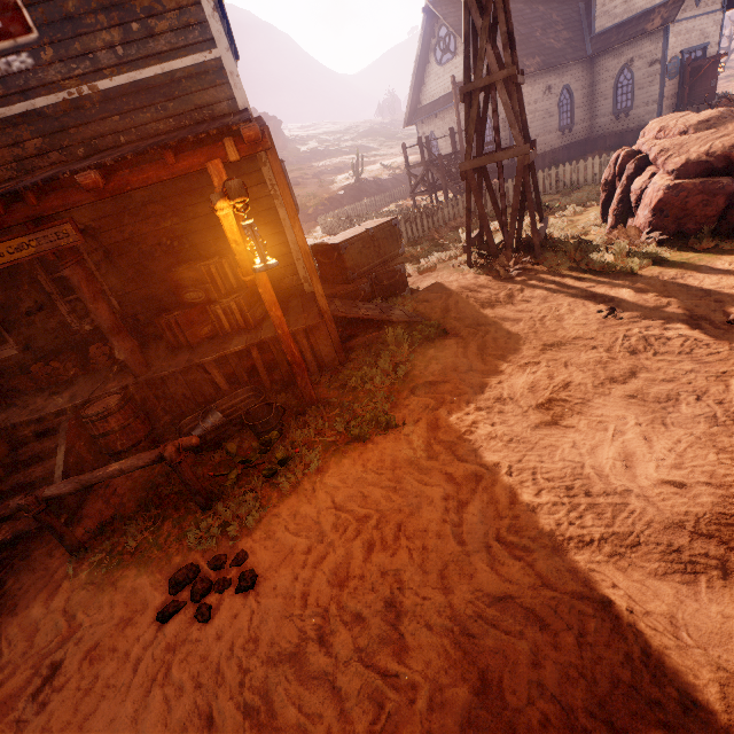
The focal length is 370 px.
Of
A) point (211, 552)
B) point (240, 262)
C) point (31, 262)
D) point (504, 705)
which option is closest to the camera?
point (504, 705)

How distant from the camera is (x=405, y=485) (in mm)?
3791

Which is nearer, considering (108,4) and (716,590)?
(716,590)

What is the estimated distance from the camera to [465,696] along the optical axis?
222 centimetres

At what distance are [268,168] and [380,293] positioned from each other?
354 centimetres

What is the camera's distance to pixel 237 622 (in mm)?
2994

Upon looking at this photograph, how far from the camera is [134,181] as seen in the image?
180 inches

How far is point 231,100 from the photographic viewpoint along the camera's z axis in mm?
6078

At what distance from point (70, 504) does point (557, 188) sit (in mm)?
18288

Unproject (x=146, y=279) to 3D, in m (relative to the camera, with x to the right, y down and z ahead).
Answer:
(-4.15, -1.65, 6.90)

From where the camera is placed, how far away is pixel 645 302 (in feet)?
18.6

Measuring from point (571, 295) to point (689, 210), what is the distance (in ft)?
9.56

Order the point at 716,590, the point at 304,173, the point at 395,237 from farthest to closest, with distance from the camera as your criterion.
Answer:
the point at 304,173 → the point at 395,237 → the point at 716,590

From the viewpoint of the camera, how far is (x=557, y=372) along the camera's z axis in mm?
4727

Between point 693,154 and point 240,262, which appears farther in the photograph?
point 693,154

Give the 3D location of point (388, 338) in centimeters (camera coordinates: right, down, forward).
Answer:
(36, -47, 618)

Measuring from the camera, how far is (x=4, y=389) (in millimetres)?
6738

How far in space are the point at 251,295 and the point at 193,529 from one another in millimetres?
3960

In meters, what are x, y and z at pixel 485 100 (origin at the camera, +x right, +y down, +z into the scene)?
(2.71, -6.09, 8.38)

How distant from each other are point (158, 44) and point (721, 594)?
354 inches

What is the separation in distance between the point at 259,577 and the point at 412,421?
7.86 ft

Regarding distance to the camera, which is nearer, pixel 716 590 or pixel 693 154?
pixel 716 590

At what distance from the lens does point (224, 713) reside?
248 centimetres
